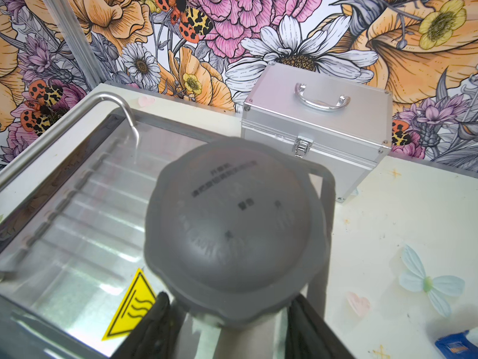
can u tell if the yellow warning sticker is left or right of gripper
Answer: Left, that's it.
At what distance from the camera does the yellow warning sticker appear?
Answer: It's about 4.0 inches away.
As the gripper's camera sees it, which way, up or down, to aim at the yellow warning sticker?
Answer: The answer is down.
